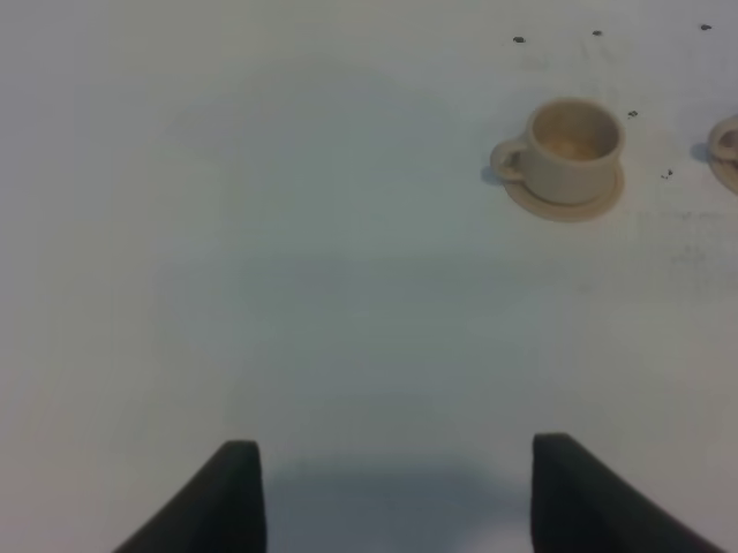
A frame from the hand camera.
Looking down the gripper's axis, the fingertips are behind the tan disc @ (x=555, y=212) by 0.274m.
The lateral move that lines the hand up with the tan disc @ (x=555, y=212) is 0.099m to the right.
